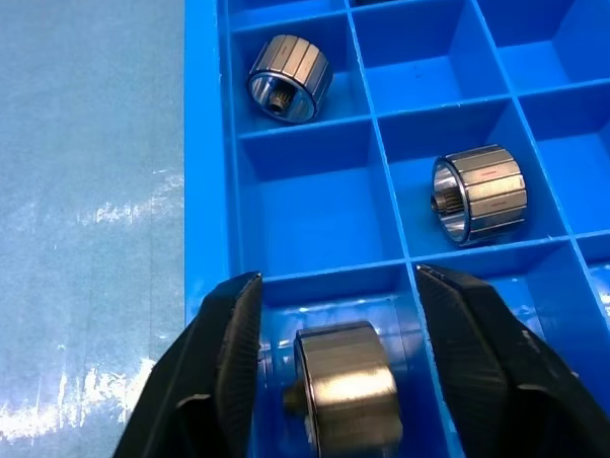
### Which one is more distant from the lens: the roller seen at (x=347, y=391) or the surface at (x=309, y=135)? Format: JSON
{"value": "surface at (x=309, y=135)"}

### quick q: the surface at (x=28, y=430) farther from cam than the surface at (x=84, y=111)? Format: JSON
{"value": false}

### Find the distance between the surface at (x=476, y=324) and the camera. Answer in cm. A rough figure will do. Format: JSON
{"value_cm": 7}

### Could you estimate how far the surface at (x=130, y=69) is from the camera? Answer in cm. A rough figure will do. Format: JSON
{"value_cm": 22}

### How far is the surface at (x=507, y=83) from me, looking through this camera? Answer in cm. A rough figure will do. Format: JSON
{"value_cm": 14}

